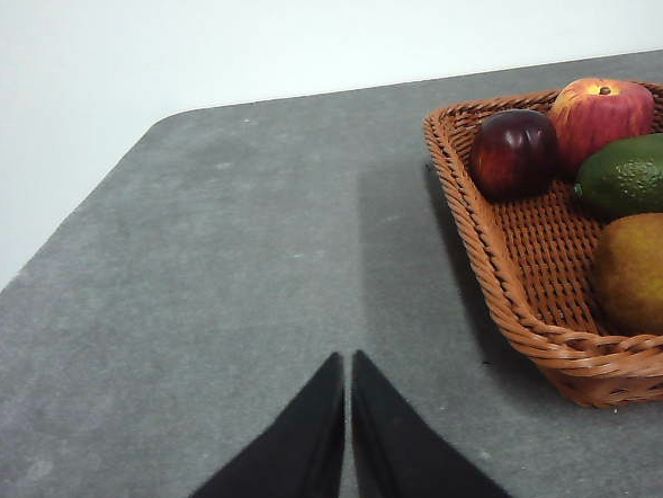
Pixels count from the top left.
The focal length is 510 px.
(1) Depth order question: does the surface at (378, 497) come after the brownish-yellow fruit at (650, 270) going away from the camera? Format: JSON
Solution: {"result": false}
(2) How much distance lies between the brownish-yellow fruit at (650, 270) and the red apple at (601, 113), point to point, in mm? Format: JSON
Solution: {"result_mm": 153}
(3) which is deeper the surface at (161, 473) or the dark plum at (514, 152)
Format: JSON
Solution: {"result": "dark plum at (514, 152)"}
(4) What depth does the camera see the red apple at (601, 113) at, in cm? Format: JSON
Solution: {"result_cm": 34.3}
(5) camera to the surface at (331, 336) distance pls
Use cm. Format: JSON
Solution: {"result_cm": 30.3}
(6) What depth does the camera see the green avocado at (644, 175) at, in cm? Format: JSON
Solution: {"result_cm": 30.5}
